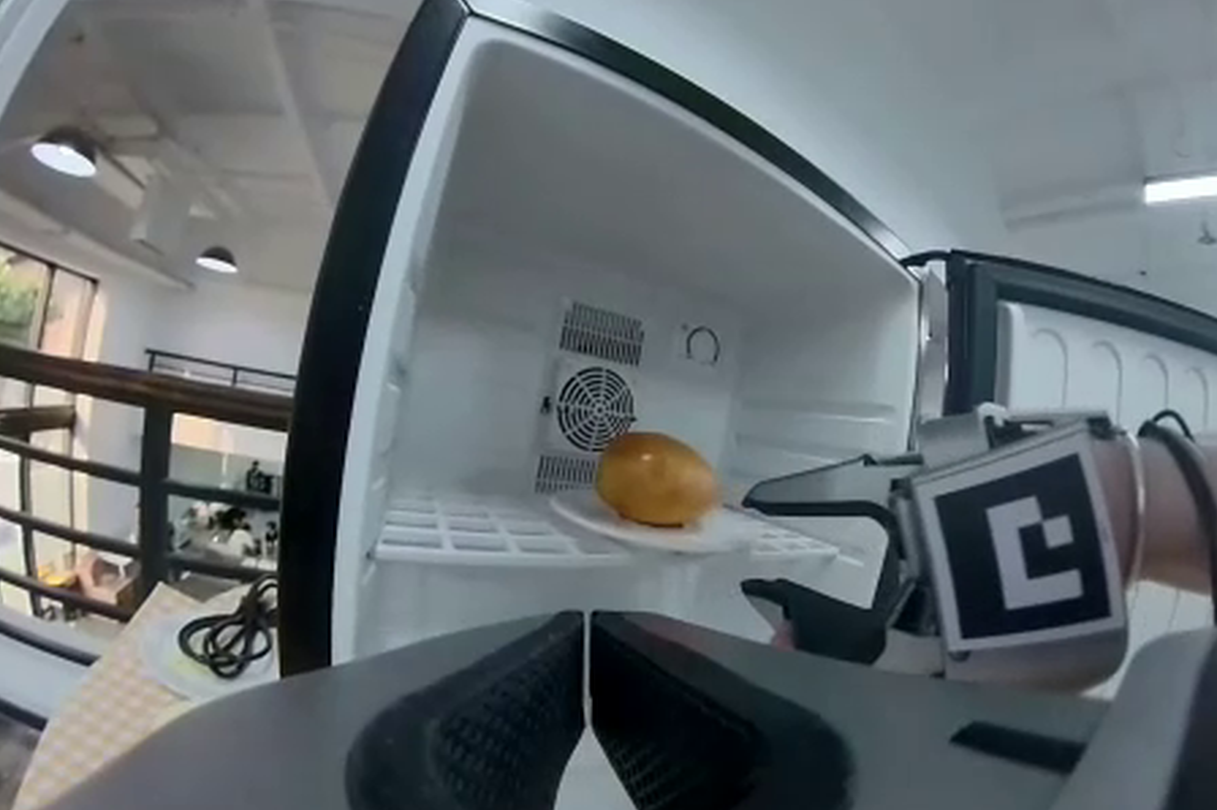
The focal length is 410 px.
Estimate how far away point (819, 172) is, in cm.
22.8
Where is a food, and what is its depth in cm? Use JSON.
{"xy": [658, 479], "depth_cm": 27.6}
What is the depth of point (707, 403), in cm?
45.6
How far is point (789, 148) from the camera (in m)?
0.216
